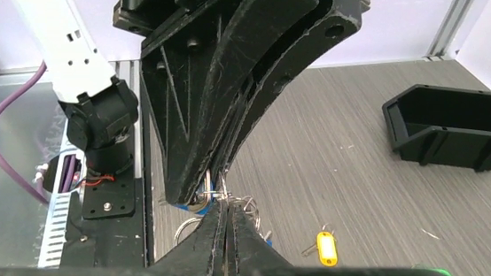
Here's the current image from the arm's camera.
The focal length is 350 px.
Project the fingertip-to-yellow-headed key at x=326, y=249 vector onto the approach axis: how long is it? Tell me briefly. Around 13 cm forward.
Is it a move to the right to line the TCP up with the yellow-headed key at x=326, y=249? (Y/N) Y.
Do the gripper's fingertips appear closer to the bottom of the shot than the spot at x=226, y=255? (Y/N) N.
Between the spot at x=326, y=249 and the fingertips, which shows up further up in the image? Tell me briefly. In the image, the fingertips appear further up.
